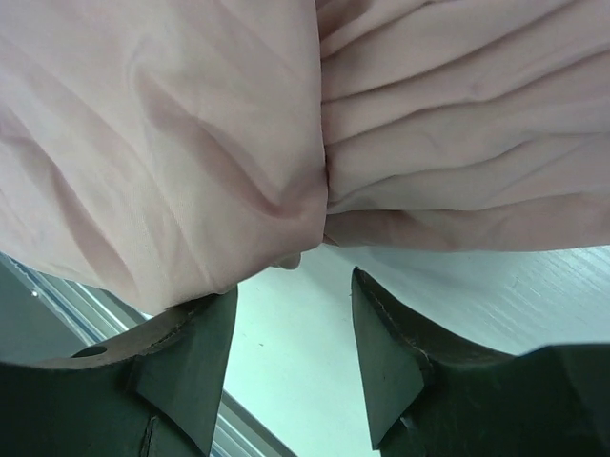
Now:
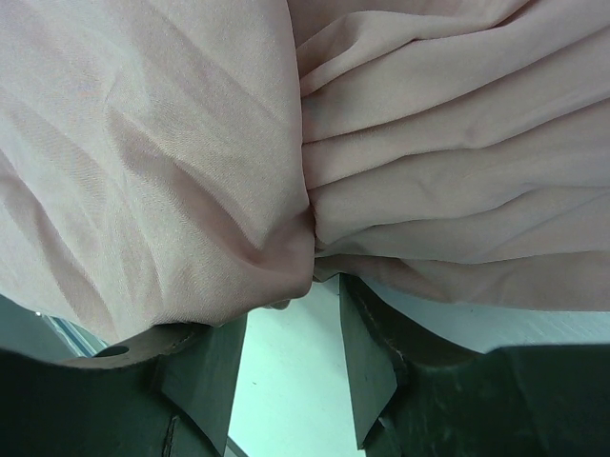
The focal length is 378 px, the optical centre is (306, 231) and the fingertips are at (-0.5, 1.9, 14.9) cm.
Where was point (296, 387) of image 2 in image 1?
[303, 346]
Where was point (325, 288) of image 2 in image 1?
[332, 250]
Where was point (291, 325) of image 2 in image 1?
[296, 289]
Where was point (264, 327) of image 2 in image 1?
[272, 289]
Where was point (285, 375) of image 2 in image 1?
[291, 336]
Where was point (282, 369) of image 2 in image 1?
[289, 330]
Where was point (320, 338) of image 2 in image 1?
[326, 299]
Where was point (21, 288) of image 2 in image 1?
[38, 245]
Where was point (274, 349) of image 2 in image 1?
[281, 312]
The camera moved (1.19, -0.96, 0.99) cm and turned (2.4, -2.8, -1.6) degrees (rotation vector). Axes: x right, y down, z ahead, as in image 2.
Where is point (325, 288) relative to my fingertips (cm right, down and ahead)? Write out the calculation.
In image 1: (332, 250)
Lens distortion: small
Corrected for the turn = (332, 250) rotated by (-2.4, 2.8, 1.6) degrees = (350, 267)
Shift in x = 350 - 325 = 25 px
Pixels from centre = 350 - 306 = 44 px
Depth = (focal length × move right - pixels from centre × move ahead) / shift = (378 × 1.19 - 44 × 0.99) / 25 = (449.82 - 43.56) / 25 = 406.26 / 25 = 16.3 cm
Right of the camera = (x - centre x) × depth / focal length = (325 - 306) × 16.3 / 378 = 0.8 cm
Down from the camera = (y - centre y) × depth / focal length = (288 - 231) × 16.3 / 378 = 2.5 cm
From the fingertips = (right, down, depth) - fingertips = (0.8, 2.5, 16.3) - (-0.5, 1.9, 14.9) = (1.3, 0.6, 1.4) cm
Between the fingers? maybe
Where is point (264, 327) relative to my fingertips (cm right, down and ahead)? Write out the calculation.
In image 1: (272, 289)
Lens distortion: small
Corrected for the turn = (272, 289) rotated by (-2.4, 2.8, 1.6) degrees = (289, 304)
Shift in x = 289 - 264 = 25 px
Pixels from centre = 289 - 306 = -17 px
Depth = (focal length × move right - pixels from centre × move ahead) / shift = (378 × 1.19 - (-17) × 0.99) / 25 = (449.82 - (-16.83)) / 25 = 466.65 / 25 = 18.7 cm
Right of the camera = (x - centre x) × depth / focal length = (264 - 306) × 18.7 / 378 = -2.1 cm
Down from the camera = (y - centre y) × depth / focal length = (327 - 231) × 18.7 / 378 = 4.7 cm
From the fingertips = (right, down, depth) - fingertips = (-2.1, 4.7, 18.7) - (-0.5, 1.9, 14.9) = (-1.6, 2.8, 3.8) cm
Between the fingers? no
